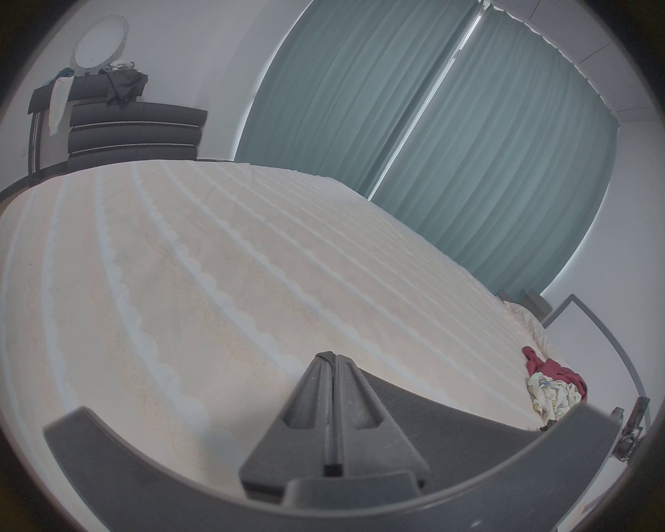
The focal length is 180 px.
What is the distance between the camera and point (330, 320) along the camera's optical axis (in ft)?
0.655

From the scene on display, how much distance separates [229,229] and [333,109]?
1.555m

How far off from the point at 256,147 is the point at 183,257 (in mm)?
1973

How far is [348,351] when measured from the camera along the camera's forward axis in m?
0.175

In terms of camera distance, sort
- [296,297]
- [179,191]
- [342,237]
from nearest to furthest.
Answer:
[296,297]
[179,191]
[342,237]

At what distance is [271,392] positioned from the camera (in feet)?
0.374

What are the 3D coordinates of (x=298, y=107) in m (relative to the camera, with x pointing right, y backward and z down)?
(-0.297, -1.265, -1.402)

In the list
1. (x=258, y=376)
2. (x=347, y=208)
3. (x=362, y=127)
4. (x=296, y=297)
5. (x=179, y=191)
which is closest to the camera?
(x=258, y=376)

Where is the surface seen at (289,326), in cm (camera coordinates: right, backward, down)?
(-4.2, -16.7, 5.9)

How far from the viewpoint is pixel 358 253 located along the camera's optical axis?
37.8 centimetres

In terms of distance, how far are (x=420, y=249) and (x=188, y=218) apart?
2.587 feet

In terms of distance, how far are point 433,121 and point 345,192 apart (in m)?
0.914

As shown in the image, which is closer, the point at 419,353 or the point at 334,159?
the point at 419,353

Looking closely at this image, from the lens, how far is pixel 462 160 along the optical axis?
1001mm

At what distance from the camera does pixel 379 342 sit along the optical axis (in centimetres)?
20.5

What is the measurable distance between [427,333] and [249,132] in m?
2.228

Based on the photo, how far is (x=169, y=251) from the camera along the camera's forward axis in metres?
0.156

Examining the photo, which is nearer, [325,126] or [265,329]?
[265,329]

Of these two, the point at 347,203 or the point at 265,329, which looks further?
the point at 347,203

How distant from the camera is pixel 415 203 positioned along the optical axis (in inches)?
49.59

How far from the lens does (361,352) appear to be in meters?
0.182

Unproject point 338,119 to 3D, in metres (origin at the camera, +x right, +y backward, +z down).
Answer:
(0.057, -1.211, -1.184)

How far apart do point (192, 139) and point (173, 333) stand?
1.967m
